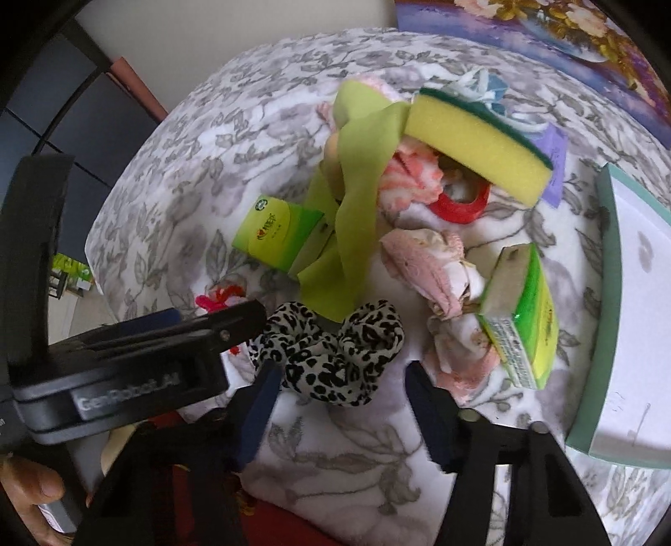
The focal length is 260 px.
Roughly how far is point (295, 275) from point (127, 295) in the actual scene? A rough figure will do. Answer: 25 centimetres
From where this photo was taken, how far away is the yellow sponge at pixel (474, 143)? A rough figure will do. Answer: 9 centimetres
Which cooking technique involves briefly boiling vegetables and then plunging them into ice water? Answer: Blanching
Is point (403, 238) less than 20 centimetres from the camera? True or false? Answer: True
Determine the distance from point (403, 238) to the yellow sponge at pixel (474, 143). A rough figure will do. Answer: 6 centimetres
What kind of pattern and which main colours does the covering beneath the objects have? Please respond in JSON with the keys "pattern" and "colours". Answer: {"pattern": "floral", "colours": ["white", "grey"]}
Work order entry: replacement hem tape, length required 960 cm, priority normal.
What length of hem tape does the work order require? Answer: 960 cm
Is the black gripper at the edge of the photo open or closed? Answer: The black gripper is open, with its two fingers spread apart.
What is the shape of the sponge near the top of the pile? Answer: The sponge is a rectangular block.
